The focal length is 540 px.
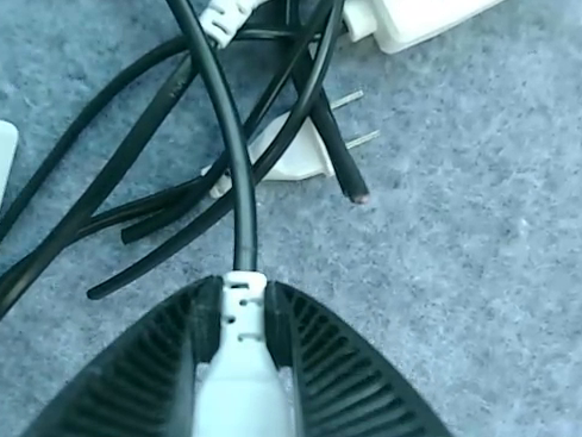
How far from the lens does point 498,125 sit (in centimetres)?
16.7

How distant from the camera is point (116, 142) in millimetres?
159

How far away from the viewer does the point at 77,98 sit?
0.156 m

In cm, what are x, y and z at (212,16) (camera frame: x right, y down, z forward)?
(-2.0, -5.2, 13.7)

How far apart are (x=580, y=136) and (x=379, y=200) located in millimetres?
66

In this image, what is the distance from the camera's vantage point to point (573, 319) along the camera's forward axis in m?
0.177

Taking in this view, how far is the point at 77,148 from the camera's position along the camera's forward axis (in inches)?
6.23

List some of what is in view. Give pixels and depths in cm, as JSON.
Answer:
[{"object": "loose two-prong plug", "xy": [293, 156], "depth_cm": 15.3}]

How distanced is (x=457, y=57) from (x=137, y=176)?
0.340 feet

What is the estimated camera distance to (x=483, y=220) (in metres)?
0.170

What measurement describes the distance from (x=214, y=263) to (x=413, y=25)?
0.090 meters

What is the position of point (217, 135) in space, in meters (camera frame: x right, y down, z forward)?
(-0.022, -0.025, 0.161)

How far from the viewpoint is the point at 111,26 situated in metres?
0.154

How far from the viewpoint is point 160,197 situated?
0.156 m

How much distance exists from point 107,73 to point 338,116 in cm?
7.0
